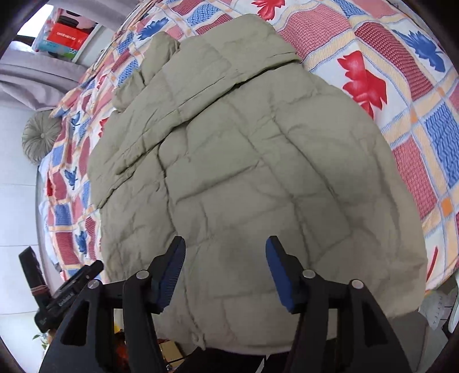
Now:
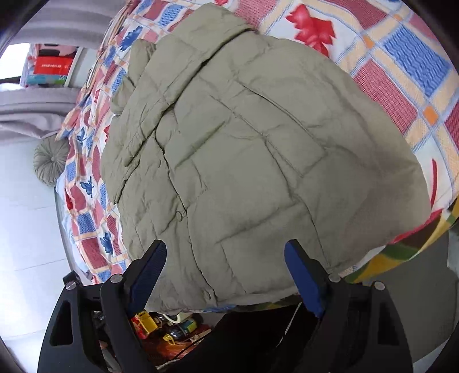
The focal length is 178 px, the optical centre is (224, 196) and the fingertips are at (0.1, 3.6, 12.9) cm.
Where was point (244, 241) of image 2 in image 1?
[249, 303]
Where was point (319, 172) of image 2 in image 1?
[340, 251]
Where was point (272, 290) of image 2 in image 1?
[269, 346]
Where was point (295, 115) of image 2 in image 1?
[331, 185]
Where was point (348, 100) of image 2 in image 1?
[389, 186]
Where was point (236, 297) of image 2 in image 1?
[227, 346]
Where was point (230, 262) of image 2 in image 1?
[229, 318]
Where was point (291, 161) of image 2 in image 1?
[316, 234]
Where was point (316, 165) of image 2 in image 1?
[338, 244]
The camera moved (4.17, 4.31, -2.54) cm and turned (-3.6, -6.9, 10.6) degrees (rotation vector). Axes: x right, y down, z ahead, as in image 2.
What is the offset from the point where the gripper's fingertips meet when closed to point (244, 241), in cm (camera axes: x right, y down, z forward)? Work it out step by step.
Match in image 1: (249, 303)
Lens distortion: too large to triangulate
Depth ≈ 18.2 cm
Right of the camera = (x - centre x) × depth / focal length = (244 - 224) × 18.2 / 178 = 2.0 cm
Down from the camera = (y - centre y) × depth / focal length = (241 - 196) × 18.2 / 178 = 4.6 cm
Offset = (right, down, depth) - fingertips = (2.0, 4.6, 18.2) - (0.1, 3.6, 12.9) = (1.9, 1.0, 5.3) cm
If I closed now, would that point be between the fingertips? no
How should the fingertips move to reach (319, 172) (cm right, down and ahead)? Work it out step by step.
Match in image 1: (340, 251)
Lens distortion: too large to triangulate
Depth ≈ 14.4 cm
Right of the camera ≈ 8.6 cm
Down from the camera ≈ -2.2 cm
Offset = (right, down, depth) - fingertips = (8.6, -2.2, 14.4) - (0.1, 3.6, 12.9) = (8.5, -5.8, 1.5) cm
If I closed now, would that point be between the fingertips? no
